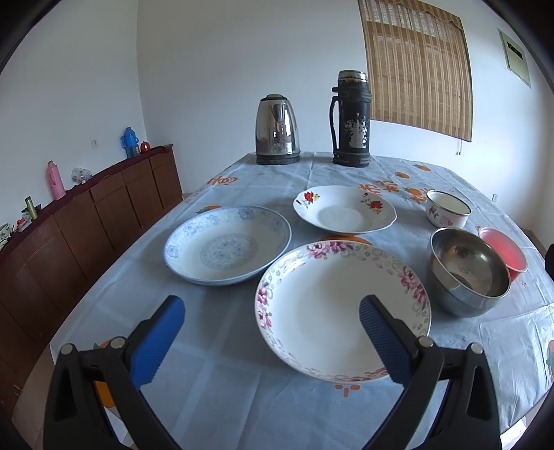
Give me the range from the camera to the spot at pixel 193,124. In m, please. About 1.985 metres.
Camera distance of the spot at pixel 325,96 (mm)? That's 1534 millimetres.
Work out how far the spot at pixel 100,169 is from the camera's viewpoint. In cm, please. The spot at pixel 100,169 sits about 166.0 centimetres away.
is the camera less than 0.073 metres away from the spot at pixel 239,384 No
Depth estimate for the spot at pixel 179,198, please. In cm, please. Looks like 251.3 centimetres.
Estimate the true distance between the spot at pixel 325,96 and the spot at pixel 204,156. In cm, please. approx 143.5 centimetres
